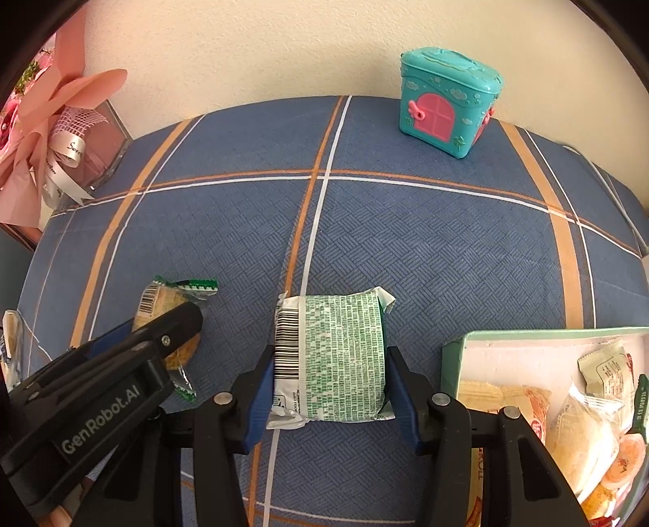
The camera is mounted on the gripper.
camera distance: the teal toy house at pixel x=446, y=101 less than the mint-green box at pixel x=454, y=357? no
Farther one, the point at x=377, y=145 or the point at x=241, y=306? the point at x=377, y=145
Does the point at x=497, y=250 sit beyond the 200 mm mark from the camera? no
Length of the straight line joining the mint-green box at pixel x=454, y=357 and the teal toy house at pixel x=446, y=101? about 180 mm
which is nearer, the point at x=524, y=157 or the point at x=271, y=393 the point at x=271, y=393
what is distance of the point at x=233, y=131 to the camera about 220 mm
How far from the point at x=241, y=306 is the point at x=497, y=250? about 170 mm
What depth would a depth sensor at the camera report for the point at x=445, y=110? about 144 mm
